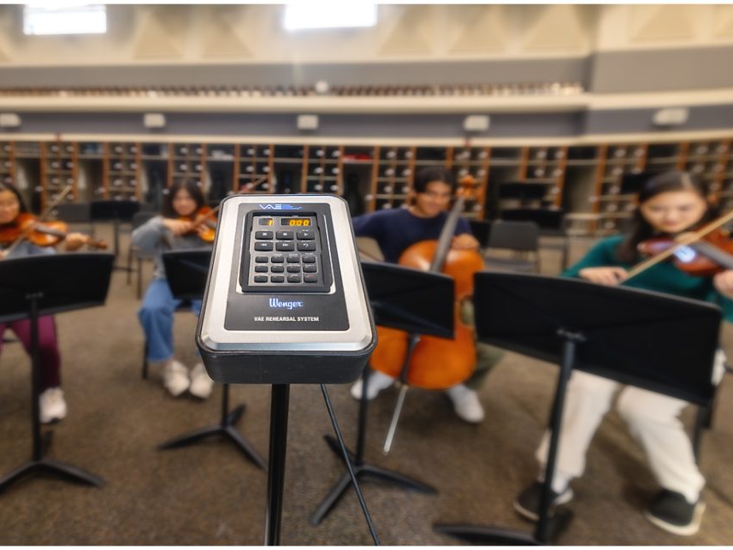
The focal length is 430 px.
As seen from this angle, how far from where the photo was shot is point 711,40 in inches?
230

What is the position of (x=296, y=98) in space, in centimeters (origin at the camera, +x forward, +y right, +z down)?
(654, -105, -268)

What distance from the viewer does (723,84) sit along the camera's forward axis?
19.5 ft

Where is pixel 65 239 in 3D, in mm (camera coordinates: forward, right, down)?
(2202, -1500, -176)

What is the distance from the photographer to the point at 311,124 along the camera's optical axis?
5.88 metres

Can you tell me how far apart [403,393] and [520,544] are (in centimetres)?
82

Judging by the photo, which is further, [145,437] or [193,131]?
[193,131]

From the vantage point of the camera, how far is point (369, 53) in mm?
6743

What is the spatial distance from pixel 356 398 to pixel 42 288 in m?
1.21

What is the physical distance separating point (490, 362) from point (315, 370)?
5.76 ft

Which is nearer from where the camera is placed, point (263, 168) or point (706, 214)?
point (263, 168)

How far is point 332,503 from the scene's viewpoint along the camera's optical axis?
52.3 inches

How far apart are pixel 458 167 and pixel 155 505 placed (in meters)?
6.55

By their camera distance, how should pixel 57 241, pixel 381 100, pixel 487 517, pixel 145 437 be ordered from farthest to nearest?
1. pixel 381 100
2. pixel 57 241
3. pixel 145 437
4. pixel 487 517

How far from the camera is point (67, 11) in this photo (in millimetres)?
7135

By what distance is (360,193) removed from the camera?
3083 mm

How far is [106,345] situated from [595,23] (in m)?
7.48

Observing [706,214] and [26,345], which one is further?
[26,345]

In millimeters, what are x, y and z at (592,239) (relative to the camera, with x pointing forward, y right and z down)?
(6679, 3642, -578)

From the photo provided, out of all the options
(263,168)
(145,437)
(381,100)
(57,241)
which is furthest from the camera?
(381,100)

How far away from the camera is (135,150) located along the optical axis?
6838 millimetres

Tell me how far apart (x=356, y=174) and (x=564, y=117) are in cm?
538

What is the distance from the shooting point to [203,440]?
1770 mm
